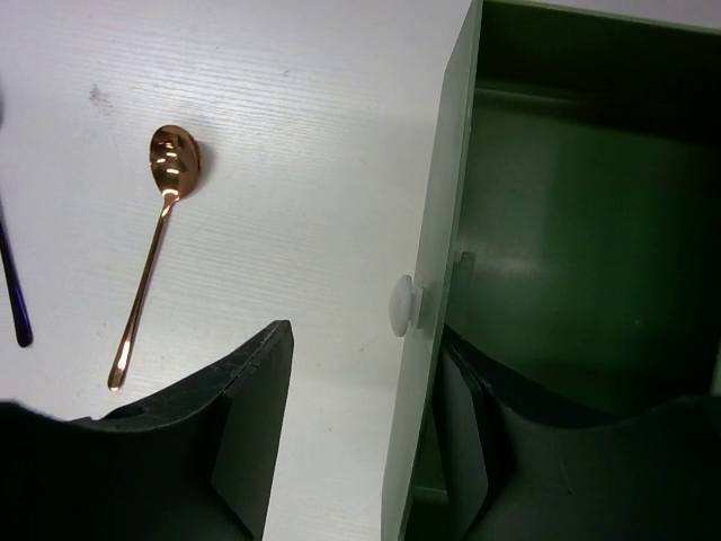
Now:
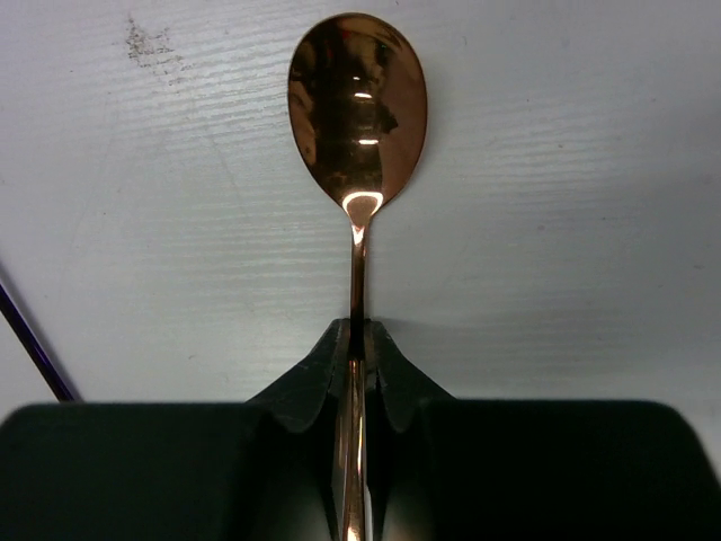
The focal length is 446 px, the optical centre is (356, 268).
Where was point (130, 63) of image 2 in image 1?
[89, 101]
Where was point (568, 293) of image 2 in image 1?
[245, 247]
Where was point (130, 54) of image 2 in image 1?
[90, 97]
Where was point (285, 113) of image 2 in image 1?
[149, 141]
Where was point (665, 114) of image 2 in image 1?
[291, 185]
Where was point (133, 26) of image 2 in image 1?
[95, 87]
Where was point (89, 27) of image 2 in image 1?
[76, 81]
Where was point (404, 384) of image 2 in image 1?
on the gripper
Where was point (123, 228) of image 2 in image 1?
[62, 167]
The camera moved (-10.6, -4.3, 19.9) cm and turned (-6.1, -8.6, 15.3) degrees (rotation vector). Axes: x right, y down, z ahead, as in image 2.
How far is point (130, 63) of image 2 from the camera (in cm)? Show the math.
In image 1: (89, 101)
Lens distortion: small
With the camera's turn undone = (89, 101) rotated by (6.1, 8.6, -15.3) degrees = (127, 127)
Shift in y = 127 − 63 = 64 px
Pixels from centre = 127 − 268 = -141 px
Depth = (focal length × move down − pixels from centre × move ahead) / shift = (446 × (-4.3) − (-141) × 19.9) / 64 = (-1917.8 − (-2805.9)) / 64 = 888.1 / 64 = 13.9 cm
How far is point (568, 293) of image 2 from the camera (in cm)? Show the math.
In image 1: (245, 247)
Lens distortion: small
With the camera's turn undone = (245, 247) rotated by (6.1, 8.6, -15.3) degrees = (305, 221)
Shift in x = 305 − 568 = -263 px
Pixels from centre = 305 − 356 = -51 px
Depth = (focal length × move right − pixels from centre × move ahead) / shift = (446 × (-10.6) − (-51) × 19.9) / (-263) = (-4727.6 − (-1014.9)) / (-263) = -3712.7 / (-263) = 14.1 cm
